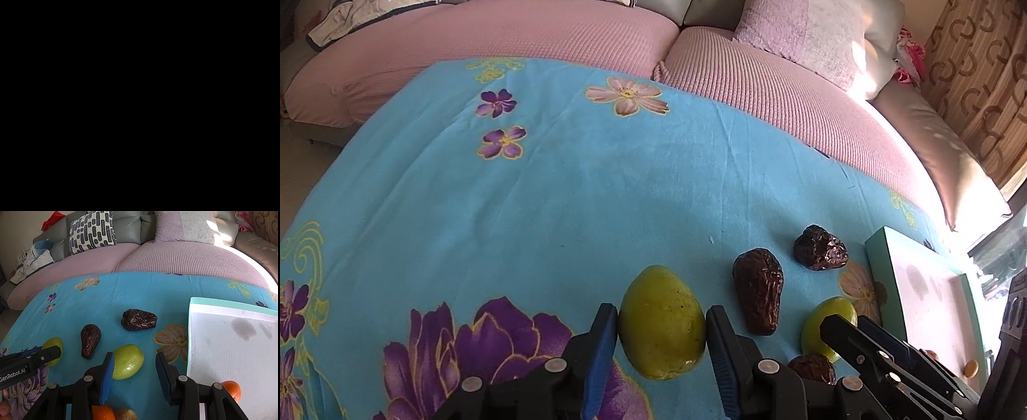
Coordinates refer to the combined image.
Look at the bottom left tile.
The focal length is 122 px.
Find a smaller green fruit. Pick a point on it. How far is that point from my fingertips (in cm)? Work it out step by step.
Where the fingertips would meet: at (135, 357), depth ≈ 12.9 cm
Smaller green fruit: at (128, 361), depth ≈ 13.6 cm
Forward = object depth - fingertip depth = 13.6 - 12.9 = 0.7 cm
Right of the fingertips ≈ -0.7 cm
Down from the fingertips ≈ 0.7 cm
Distance = √(forward² + right² + down²) = √(0.7² + (-0.7)² + 0.7²) = 1.2 cm
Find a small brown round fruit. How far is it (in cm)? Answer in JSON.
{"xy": [126, 418], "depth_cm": 9.7}
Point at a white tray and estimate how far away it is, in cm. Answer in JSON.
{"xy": [234, 306], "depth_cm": 15.9}
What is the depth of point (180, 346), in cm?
16.5
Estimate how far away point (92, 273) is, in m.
0.447
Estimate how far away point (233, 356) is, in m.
0.128
